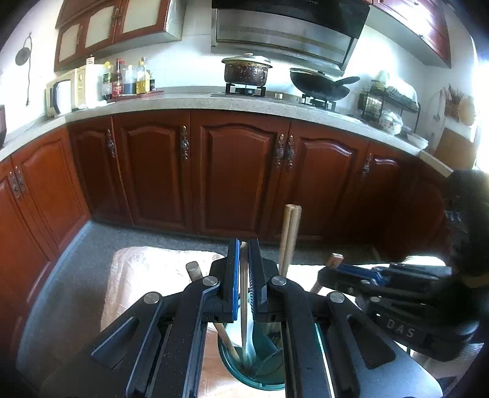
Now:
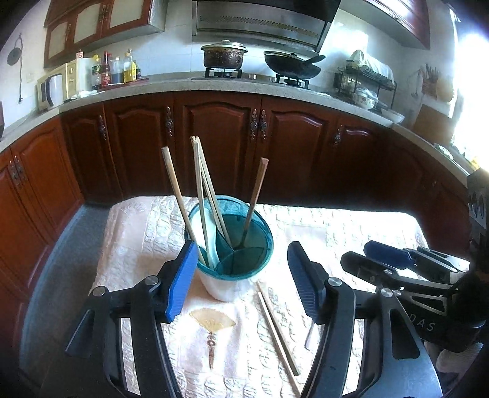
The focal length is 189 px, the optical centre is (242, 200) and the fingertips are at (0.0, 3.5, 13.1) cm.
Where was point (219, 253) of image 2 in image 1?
[257, 347]
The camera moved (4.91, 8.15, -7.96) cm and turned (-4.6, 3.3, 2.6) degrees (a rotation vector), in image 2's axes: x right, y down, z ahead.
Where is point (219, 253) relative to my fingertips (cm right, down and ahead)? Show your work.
Same point in image 1: (257, 347)
Lens distortion: too large to triangulate
Estimated depth ≈ 28.0 cm
Right of the camera ≈ -3.5 cm
Down from the camera ≈ 8.1 cm
Offset = (right, down, depth) − fingertips = (-3.5, 8.1, 28.0) − (0.0, 3.5, 13.1) = (-3.5, 4.6, 14.9) cm
Would closing now pinch that exact spot? no
